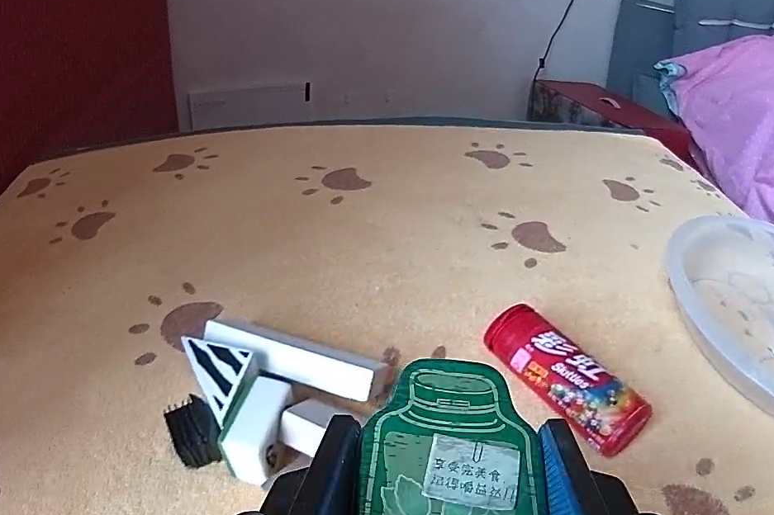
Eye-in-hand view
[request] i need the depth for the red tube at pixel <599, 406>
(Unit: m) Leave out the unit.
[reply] 0.218
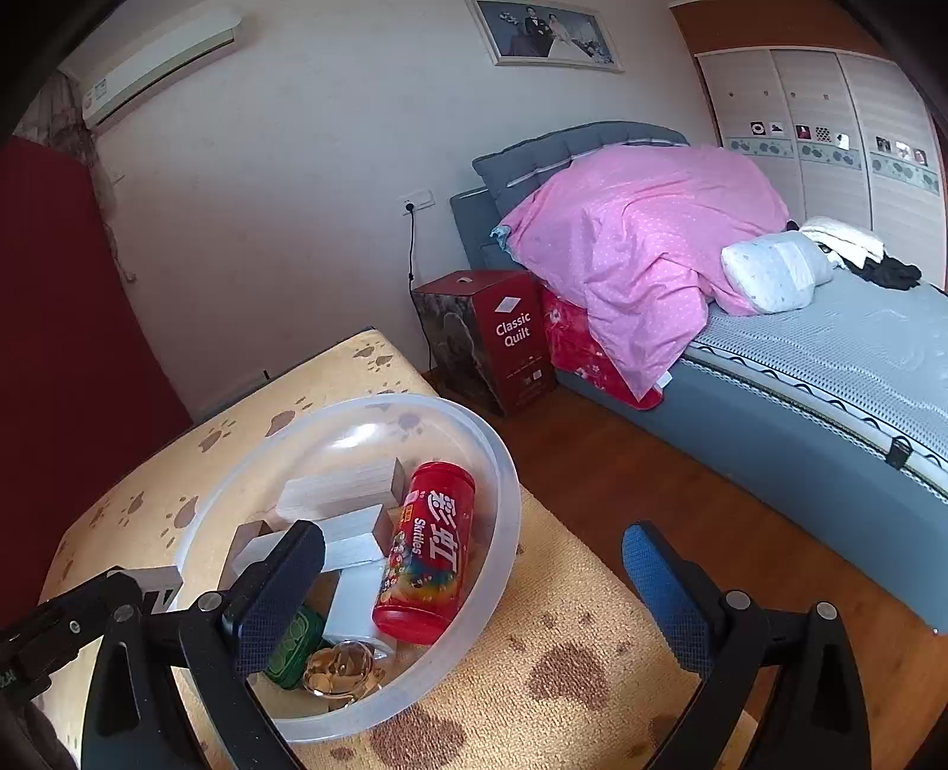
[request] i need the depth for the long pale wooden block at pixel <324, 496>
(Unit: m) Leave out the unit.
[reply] 0.214
